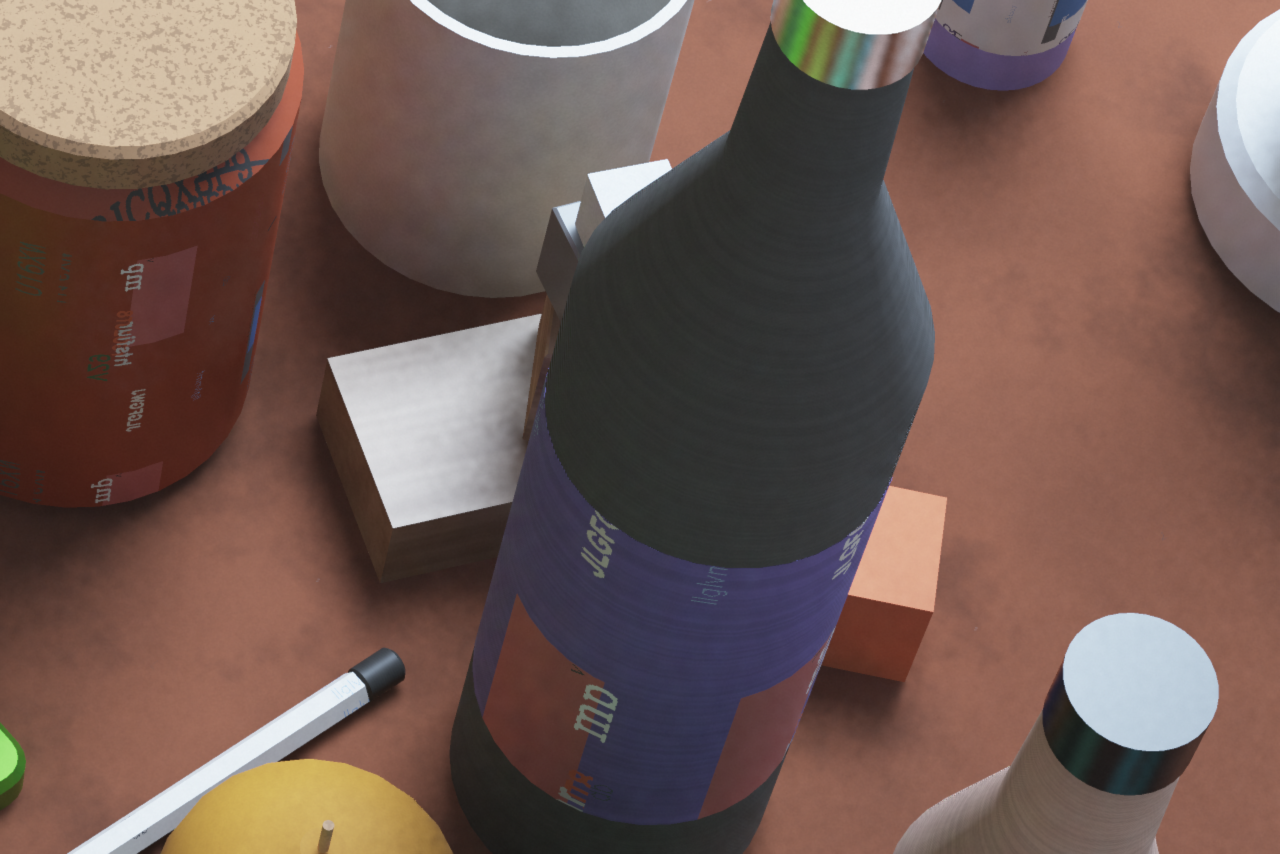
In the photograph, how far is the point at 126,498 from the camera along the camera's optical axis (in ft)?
3.924

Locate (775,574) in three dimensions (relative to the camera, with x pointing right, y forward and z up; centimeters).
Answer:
(2.8, 104.8, -3.1)

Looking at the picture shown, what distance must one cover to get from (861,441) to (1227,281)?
30.1 centimetres

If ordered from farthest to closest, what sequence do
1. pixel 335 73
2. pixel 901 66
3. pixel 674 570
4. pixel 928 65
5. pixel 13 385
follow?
pixel 928 65, pixel 335 73, pixel 13 385, pixel 674 570, pixel 901 66

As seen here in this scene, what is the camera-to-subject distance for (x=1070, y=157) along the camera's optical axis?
1.310m

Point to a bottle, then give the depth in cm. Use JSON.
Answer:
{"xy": [705, 465], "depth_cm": 101.3}

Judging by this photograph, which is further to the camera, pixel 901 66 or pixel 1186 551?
pixel 1186 551

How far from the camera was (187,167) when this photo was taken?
109.5 cm

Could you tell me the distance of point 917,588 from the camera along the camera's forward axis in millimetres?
1189

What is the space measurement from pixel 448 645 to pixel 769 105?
0.272 m

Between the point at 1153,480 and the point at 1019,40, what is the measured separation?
0.409 feet

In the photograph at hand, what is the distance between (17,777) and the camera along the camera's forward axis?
1.147 m

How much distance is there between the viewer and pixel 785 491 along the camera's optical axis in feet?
3.344

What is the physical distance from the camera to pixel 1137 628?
37.51 inches

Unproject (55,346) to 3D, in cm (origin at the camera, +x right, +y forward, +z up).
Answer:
(-13.2, 113.8, 1.8)

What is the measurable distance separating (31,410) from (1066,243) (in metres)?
0.286

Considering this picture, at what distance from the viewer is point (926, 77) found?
131.6 cm
